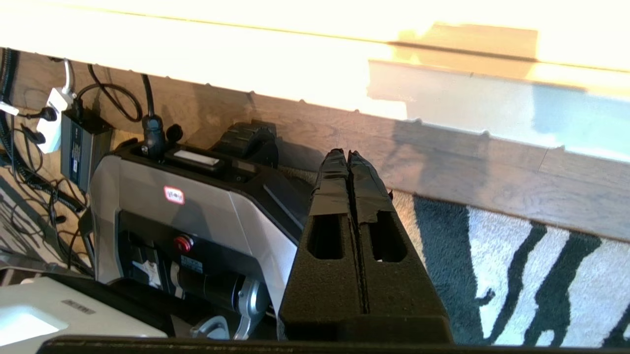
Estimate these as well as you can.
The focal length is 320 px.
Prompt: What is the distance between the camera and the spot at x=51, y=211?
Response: About 39.7 in from the camera.

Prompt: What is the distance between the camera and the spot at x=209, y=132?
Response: About 26.8 in from the camera.

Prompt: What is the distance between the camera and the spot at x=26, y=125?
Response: About 33.2 in from the camera.

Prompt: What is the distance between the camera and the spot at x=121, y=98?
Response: About 28.7 in from the camera.

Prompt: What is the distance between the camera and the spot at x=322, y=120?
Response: About 22.7 in from the camera.

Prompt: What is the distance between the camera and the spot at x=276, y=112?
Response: About 23.8 in from the camera.

